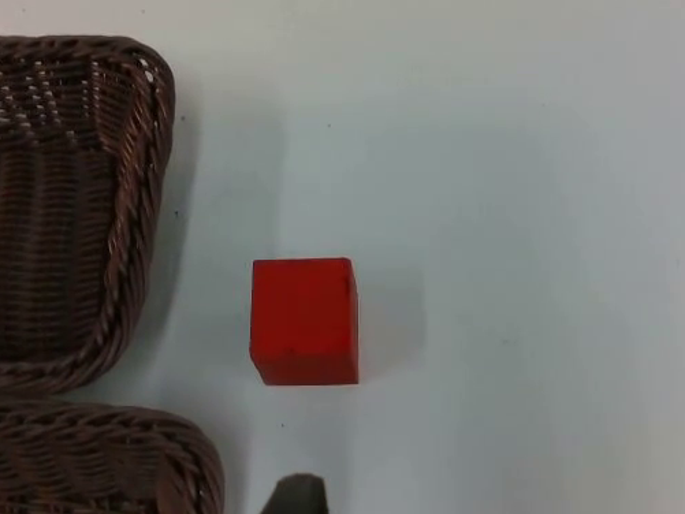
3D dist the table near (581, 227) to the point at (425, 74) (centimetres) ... 13.5
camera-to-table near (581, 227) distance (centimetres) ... 45.5
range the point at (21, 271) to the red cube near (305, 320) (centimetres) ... 16.7
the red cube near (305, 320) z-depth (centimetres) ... 39.0
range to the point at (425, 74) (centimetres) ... 51.0
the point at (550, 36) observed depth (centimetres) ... 51.6
